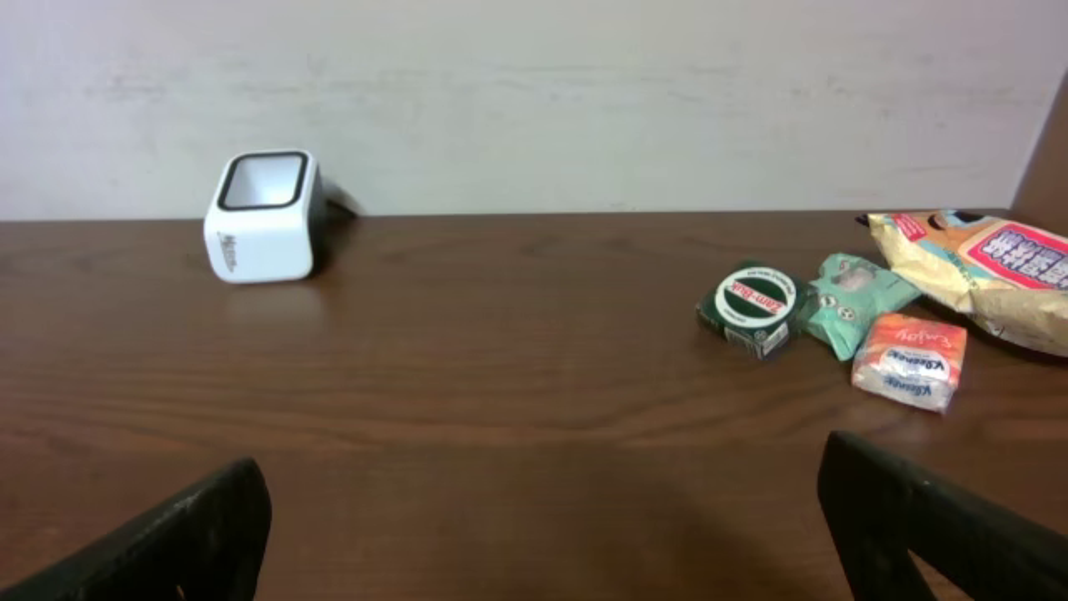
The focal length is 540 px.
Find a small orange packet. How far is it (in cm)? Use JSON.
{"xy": [910, 358], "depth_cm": 34.1}
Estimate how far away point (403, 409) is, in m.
0.347
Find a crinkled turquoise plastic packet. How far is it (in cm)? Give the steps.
Position in the image: (861, 289)
Endpoints: (819, 267), (873, 321)
Size in the image = √((873 − 819)² + (321 − 267)²) = 76 px
Physical size ≈ 6.0 cm
Depth = focal length × physical size ÷ size in the image = 540 × 6.0 ÷ 76 = 42.6 cm
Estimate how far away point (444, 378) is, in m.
0.372
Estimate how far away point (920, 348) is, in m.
0.346
